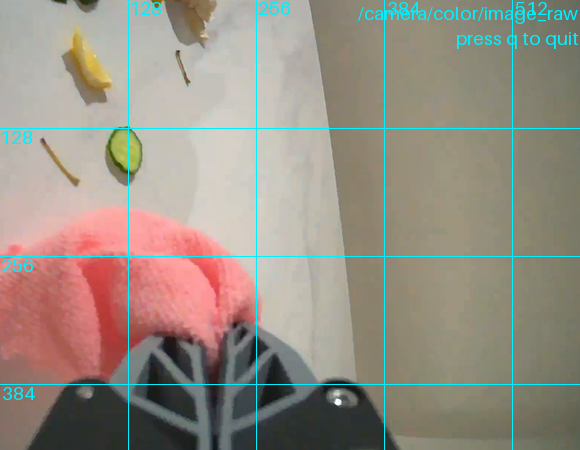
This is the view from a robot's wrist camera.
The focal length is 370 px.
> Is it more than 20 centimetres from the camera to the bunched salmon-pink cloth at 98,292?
no
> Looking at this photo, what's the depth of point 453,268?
Looks like 101.9 centimetres.
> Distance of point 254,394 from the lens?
It's 8.1 centimetres away.
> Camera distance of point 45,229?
Depth: 15.3 centimetres.
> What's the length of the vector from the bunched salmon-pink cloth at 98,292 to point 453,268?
~104.8 centimetres
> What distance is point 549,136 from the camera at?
Depth: 87.5 centimetres.
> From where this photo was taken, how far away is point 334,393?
About 7.3 centimetres from the camera.
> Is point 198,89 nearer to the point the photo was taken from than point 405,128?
yes
